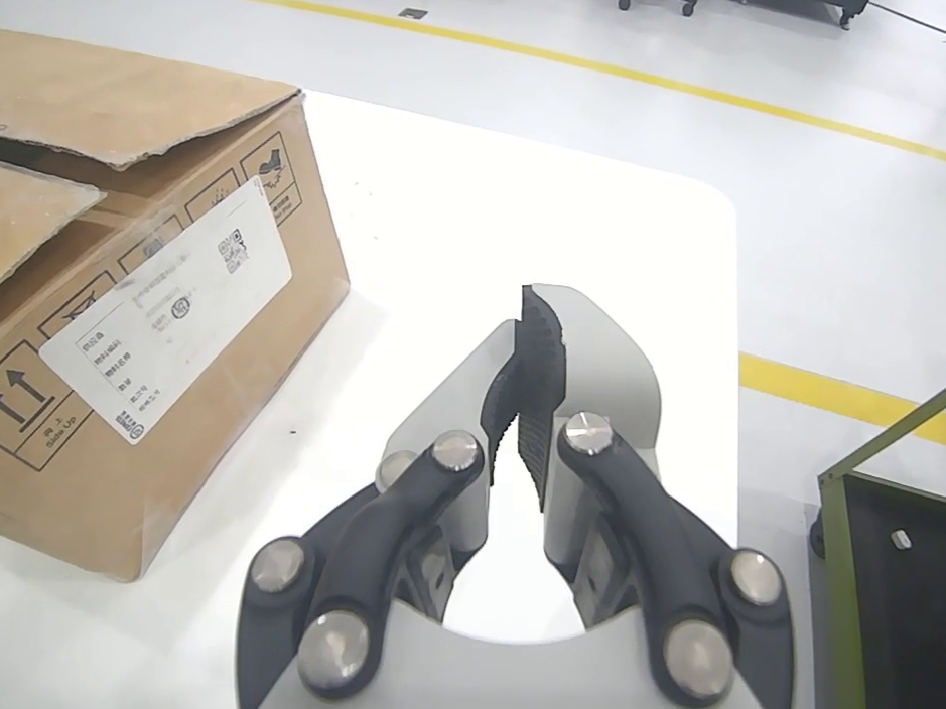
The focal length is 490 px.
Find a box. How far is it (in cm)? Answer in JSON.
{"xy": [122, 254], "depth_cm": 19.2}
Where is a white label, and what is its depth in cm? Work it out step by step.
Position in the image: (166, 320)
Edge pixels: (85, 400), (271, 213)
Size in pixels = √((271 - 85)² + (400 - 213)²) = 264 px
Real size ≈ 12.3 cm
Depth = focal length × real size / size in pixels = 490 × 12.3 / 264 = 22.8 cm
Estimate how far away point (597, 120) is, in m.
1.841
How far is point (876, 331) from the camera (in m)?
1.315
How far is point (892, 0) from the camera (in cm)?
330.8
